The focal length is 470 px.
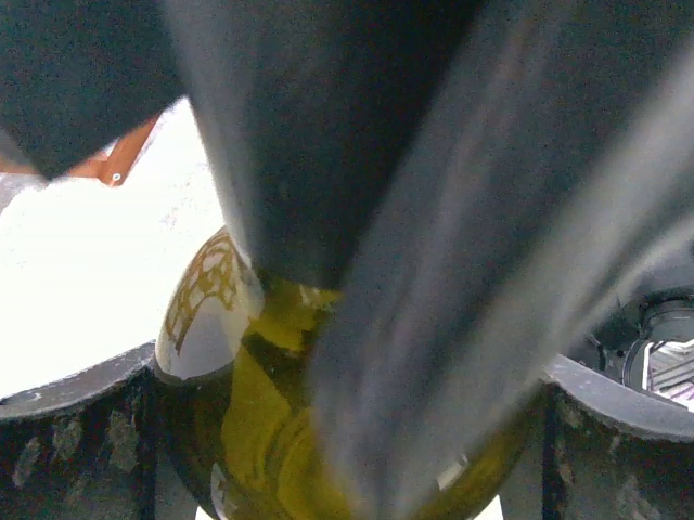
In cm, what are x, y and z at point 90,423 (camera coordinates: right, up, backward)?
(-3.9, -2.5, -7.3)

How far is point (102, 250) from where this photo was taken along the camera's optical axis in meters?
0.424

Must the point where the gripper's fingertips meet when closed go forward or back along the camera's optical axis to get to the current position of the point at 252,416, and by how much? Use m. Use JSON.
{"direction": "back", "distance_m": 0.067}

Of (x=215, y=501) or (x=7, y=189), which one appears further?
(x=7, y=189)

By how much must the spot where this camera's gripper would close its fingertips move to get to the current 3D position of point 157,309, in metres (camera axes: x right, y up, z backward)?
(-0.161, -0.023, -0.251)

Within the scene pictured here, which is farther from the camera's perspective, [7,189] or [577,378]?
[7,189]

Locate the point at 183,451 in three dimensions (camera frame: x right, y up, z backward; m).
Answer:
(-0.031, -0.036, -0.090)

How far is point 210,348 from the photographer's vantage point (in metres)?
0.088

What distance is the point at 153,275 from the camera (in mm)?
415

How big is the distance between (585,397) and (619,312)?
1.067ft

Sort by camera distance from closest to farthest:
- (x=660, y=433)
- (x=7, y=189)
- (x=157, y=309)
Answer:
(x=660, y=433)
(x=157, y=309)
(x=7, y=189)

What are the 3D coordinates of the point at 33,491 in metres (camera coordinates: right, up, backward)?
(-0.041, -0.030, -0.063)

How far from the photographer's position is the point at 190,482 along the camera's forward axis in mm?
91

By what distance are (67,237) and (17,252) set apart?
0.133 feet

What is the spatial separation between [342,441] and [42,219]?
1.492 feet

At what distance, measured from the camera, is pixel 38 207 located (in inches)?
17.40

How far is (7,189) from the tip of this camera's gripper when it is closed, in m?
0.445

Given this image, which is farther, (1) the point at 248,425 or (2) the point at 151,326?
(2) the point at 151,326

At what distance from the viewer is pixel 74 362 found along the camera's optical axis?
37.7 cm

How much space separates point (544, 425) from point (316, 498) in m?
0.044

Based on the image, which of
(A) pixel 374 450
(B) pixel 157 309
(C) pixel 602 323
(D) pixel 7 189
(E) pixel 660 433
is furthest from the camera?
(D) pixel 7 189

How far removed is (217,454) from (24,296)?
0.401 m

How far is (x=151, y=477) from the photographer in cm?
9.2

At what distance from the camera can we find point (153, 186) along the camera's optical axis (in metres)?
0.459

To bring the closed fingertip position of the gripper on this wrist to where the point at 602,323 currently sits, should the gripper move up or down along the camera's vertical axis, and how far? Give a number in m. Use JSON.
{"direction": "down", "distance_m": 0.034}

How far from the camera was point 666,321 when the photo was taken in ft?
0.999
